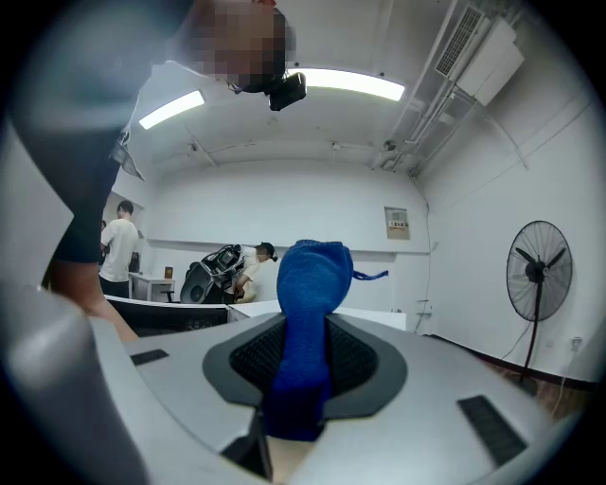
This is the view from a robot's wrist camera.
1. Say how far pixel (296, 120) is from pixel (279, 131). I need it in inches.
About 13.0 in, straight-line.
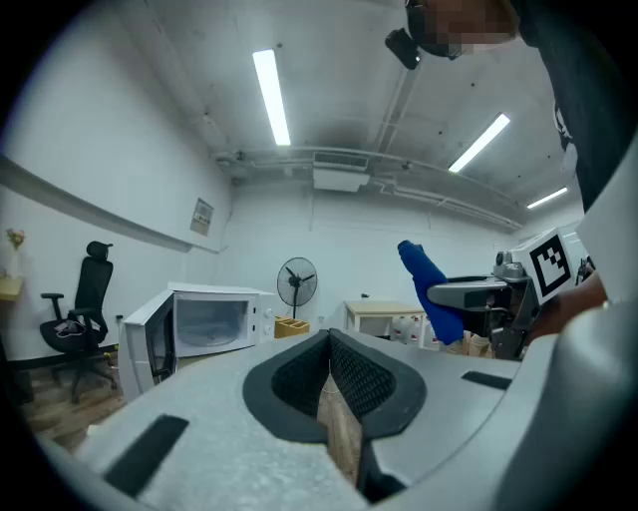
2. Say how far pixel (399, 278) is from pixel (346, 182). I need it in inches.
About 80.7 in, straight-line.
